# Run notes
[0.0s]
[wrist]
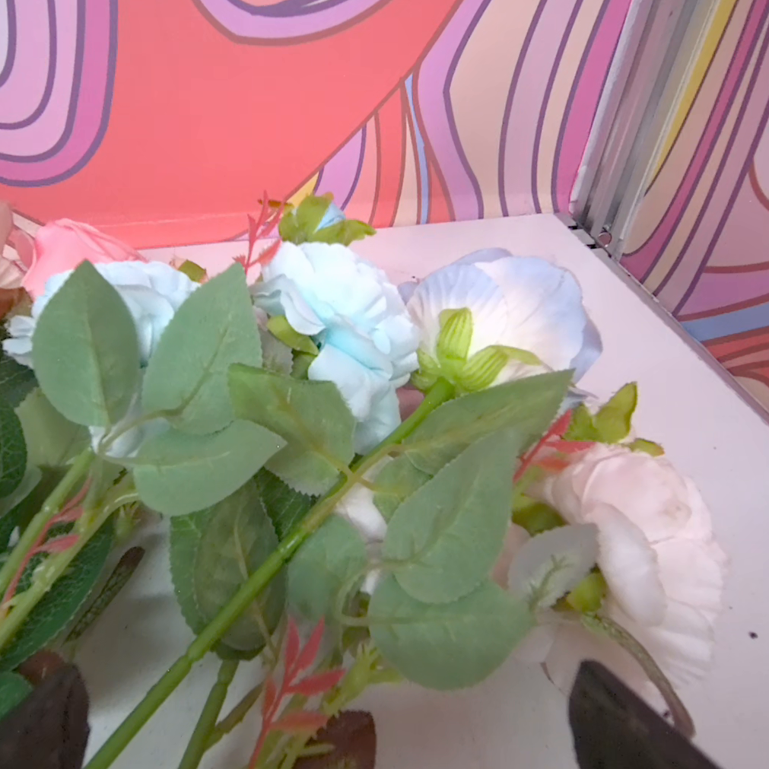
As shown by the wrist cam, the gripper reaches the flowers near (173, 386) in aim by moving up.
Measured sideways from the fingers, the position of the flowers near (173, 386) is 42 mm left.
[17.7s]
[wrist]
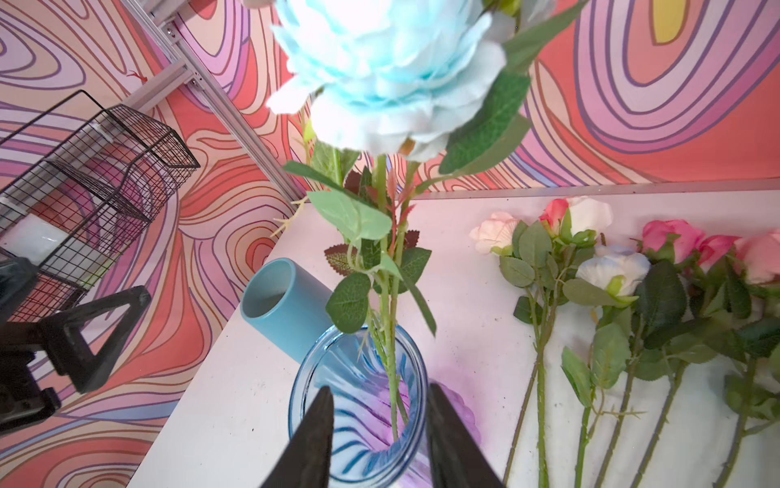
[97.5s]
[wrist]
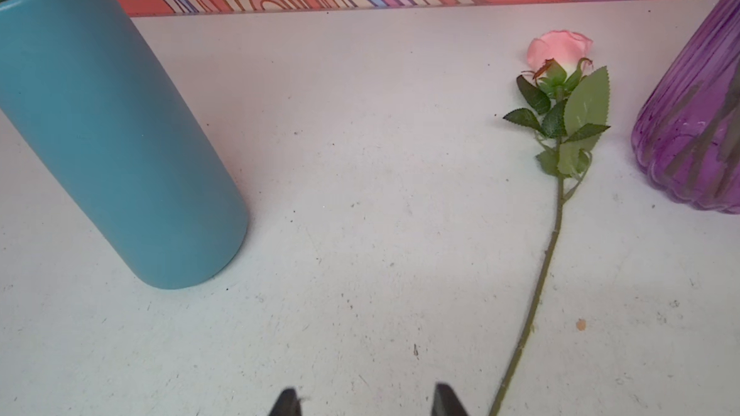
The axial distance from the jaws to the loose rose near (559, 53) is 328 mm.
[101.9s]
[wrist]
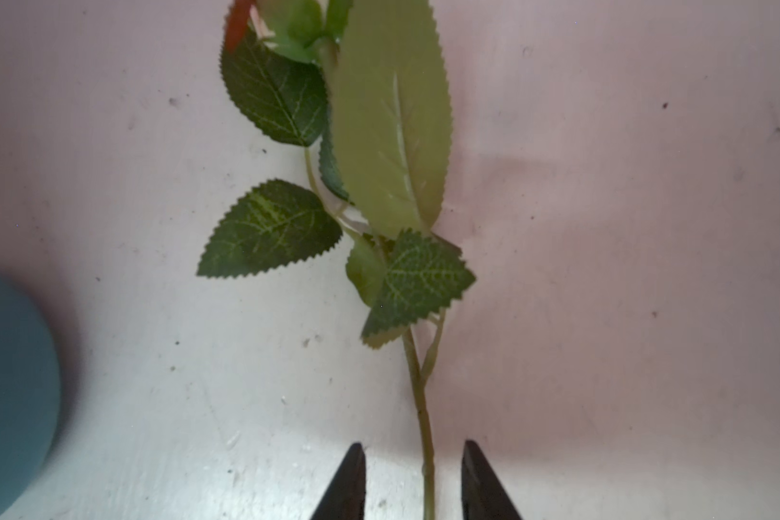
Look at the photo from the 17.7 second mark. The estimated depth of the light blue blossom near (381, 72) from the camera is 71 mm.
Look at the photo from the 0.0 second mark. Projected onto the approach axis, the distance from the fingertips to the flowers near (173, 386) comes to 77 mm.
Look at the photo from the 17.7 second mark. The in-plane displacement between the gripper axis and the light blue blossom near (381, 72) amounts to 3 mm right and 93 mm up.
